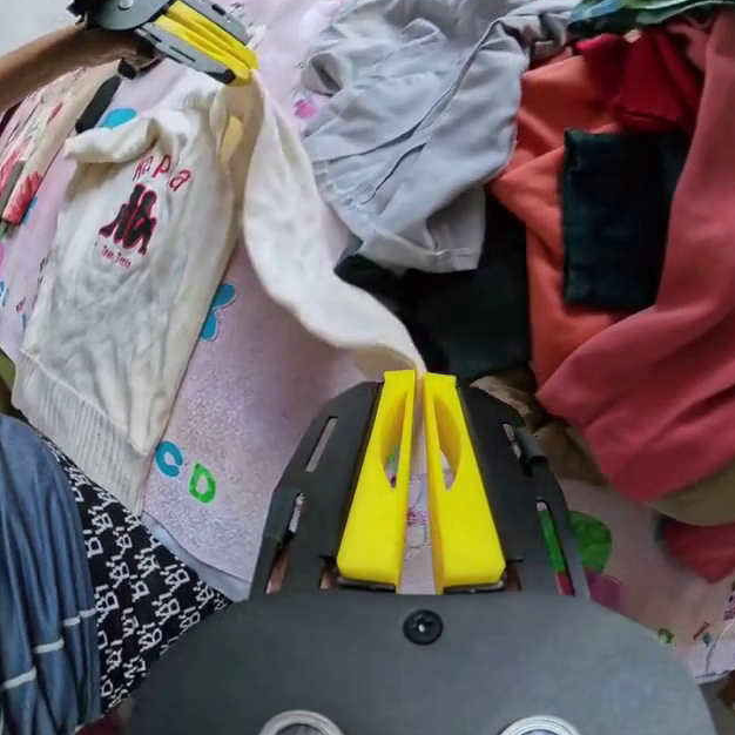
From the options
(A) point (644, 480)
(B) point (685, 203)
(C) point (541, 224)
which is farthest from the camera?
(C) point (541, 224)

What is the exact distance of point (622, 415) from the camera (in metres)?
0.25

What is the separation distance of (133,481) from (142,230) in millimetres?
413

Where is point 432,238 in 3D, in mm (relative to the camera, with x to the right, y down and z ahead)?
(68, -139, 333)

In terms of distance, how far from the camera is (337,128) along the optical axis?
449 mm

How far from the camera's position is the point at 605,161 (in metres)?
0.25

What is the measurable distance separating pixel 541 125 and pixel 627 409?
0.35 m

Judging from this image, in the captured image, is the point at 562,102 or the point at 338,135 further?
the point at 338,135

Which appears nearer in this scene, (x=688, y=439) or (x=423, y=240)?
(x=688, y=439)

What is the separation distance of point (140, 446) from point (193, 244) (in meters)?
0.32

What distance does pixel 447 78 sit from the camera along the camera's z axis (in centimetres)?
41.6

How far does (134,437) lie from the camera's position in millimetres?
448

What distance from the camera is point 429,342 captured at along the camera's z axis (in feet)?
1.31

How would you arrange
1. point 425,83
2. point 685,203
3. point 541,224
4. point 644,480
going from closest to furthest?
point 685,203, point 644,480, point 541,224, point 425,83

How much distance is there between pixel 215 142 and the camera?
18.88 inches

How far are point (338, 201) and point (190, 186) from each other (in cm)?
27.1

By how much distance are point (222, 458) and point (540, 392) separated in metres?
0.42

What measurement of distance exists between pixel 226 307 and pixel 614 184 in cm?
52.1

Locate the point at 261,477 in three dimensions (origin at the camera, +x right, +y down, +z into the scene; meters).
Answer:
(-0.150, 0.150, 0.433)

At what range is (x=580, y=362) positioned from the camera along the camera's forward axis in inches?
10.81

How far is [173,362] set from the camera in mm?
463

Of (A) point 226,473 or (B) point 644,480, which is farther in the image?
(A) point 226,473

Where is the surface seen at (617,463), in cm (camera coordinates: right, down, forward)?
(24.1, 9.5, 25.3)
